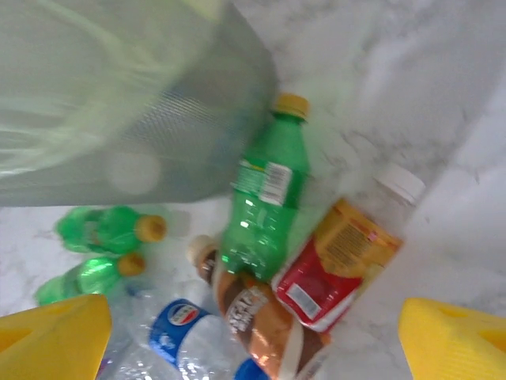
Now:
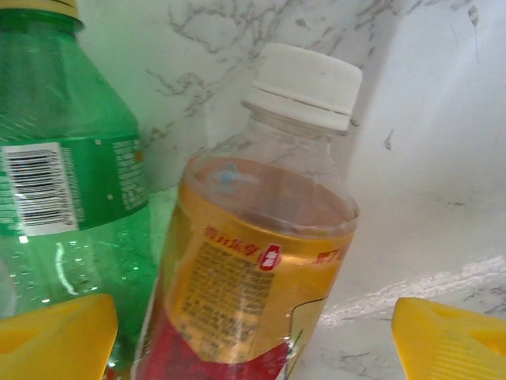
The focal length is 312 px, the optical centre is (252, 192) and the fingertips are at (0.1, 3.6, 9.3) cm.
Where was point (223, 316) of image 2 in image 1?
[343, 254]
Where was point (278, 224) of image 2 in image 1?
[379, 225]
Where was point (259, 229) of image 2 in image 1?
[372, 224]
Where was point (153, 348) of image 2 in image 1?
[301, 264]
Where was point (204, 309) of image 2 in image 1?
[336, 249]
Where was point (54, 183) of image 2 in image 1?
[280, 183]
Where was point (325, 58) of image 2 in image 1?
[412, 176]
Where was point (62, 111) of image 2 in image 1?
[292, 156]
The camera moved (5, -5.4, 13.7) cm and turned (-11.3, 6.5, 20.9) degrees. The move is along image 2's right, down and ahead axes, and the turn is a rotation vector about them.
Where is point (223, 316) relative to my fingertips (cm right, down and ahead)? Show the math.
In image 1: (343, 254)
Lens distortion: small
With the camera's turn undone = (343, 254) rotated by (11.3, -6.5, -20.9) degrees = (310, 163)
Disparity in y = 163 - 316 = -153 px
Pixels from centre = 163 - 192 = -29 px
Depth = (focal length * move down - pixels from centre * move ahead) / disparity = (312 * (-5.4) - (-29) * 13.7) / (-153) = (-1684.8 - (-397.3)) / (-153) = -1287.5 / (-153) = 8.4 cm
Right of the camera = (x - centre x) * depth / focal length = (223 - 252) * 8.4 / 312 = -0.8 cm
Down from the camera = (y - centre y) * depth / focal length = (316 - 192) * 8.4 / 312 = 3.3 cm
Offset = (right, down, depth) - fingertips = (-0.8, 3.3, 8.4) - (0.1, 3.6, 9.3) = (-0.9, -0.3, -0.9) cm
Is that point where the fingertips would close? yes
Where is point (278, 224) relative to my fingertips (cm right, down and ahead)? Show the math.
In image 1: (379, 225)
Lens distortion: small
With the camera's turn undone = (379, 225) rotated by (11.3, -6.5, -20.9) degrees = (334, 124)
Disparity in y = 124 - 224 = -100 px
Pixels from centre = 124 - 192 = -68 px
Depth = (focal length * move down - pixels from centre * move ahead) / disparity = (312 * (-5.4) - (-68) * 13.7) / (-100) = (-1684.8 - (-931.6)) / (-100) = -753.2 / (-100) = 7.5 cm
Right of the camera = (x - centre x) * depth / focal length = (278 - 252) * 7.5 / 312 = 0.6 cm
Down from the camera = (y - centre y) * depth / focal length = (224 - 192) * 7.5 / 312 = 0.8 cm
Offset = (right, down, depth) - fingertips = (0.6, 0.8, 7.5) - (0.1, 3.6, 9.3) = (0.5, -2.8, -1.8) cm
Is that point where the fingertips would close? no
